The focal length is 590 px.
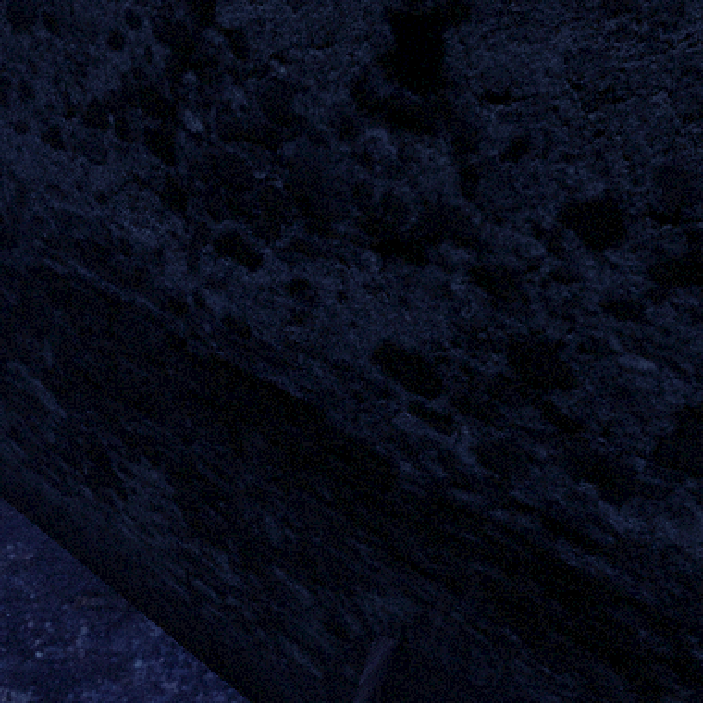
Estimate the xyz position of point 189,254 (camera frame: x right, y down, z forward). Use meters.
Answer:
(-0.70, -0.42, 2.70)

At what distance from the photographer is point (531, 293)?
1.83m

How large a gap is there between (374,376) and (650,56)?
1347 mm

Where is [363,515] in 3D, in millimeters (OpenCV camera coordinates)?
(60, 733, 2592)

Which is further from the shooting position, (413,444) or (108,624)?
(108,624)

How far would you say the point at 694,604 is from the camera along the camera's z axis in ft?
5.99

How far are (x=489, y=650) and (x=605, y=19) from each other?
230 cm

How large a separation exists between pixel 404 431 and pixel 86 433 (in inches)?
93.9

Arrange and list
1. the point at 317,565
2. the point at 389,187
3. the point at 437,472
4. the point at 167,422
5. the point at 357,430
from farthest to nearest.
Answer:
the point at 167,422 → the point at 317,565 → the point at 357,430 → the point at 437,472 → the point at 389,187

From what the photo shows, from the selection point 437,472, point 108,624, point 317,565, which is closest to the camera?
point 437,472

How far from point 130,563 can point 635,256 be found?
3.76 m

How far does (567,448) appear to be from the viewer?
75.6 inches

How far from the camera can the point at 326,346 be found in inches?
94.3

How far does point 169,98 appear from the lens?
2492 mm

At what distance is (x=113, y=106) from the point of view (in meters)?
2.71

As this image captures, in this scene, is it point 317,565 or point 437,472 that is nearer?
point 437,472

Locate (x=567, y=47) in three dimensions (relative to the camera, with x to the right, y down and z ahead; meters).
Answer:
(0.57, -0.79, 1.57)

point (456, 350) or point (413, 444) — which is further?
point (413, 444)

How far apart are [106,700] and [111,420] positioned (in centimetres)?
176

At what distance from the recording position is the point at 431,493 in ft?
7.62

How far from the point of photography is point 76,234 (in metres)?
3.18

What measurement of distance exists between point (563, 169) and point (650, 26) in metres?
0.38

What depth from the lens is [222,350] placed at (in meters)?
2.77
